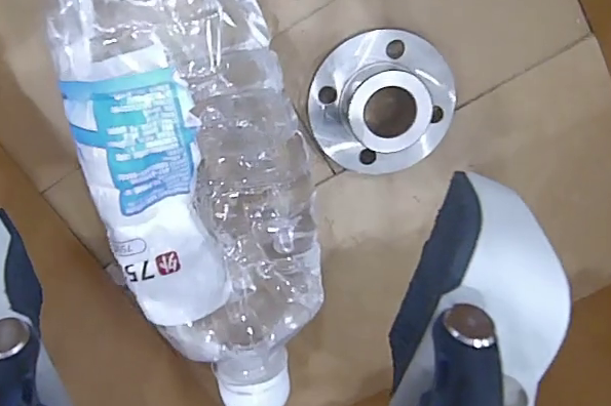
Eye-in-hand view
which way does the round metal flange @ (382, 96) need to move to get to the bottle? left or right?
left

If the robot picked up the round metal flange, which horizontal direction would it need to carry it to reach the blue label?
left

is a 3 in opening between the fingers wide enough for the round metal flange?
yes

